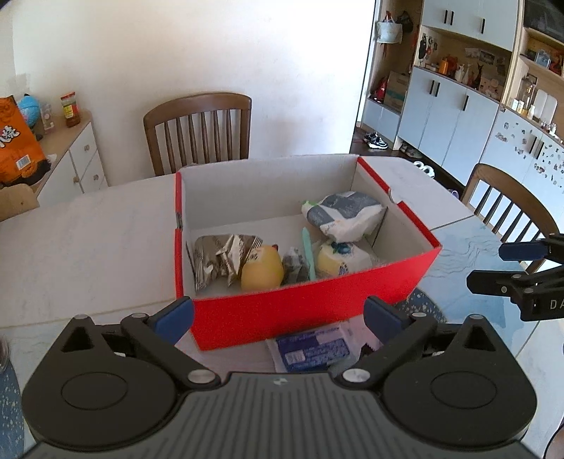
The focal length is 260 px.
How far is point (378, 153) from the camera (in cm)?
248.8
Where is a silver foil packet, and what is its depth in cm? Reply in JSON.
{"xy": [222, 258], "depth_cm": 30.9}
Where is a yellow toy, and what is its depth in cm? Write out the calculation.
Position in the image: (263, 270)
Endpoints: (241, 269), (282, 266)
Size in the image = √((282 − 241)² + (269 − 266)²) = 41 px
Physical size ≈ 4.7 cm
Depth = focal length × physical size / size in the image = 260 × 4.7 / 41 = 29.8 cm
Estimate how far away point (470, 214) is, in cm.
50.5
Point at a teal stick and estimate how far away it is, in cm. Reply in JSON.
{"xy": [308, 252], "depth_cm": 34.4}
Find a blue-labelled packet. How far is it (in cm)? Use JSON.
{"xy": [313, 349], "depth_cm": 26.1}
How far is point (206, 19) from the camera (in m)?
0.733
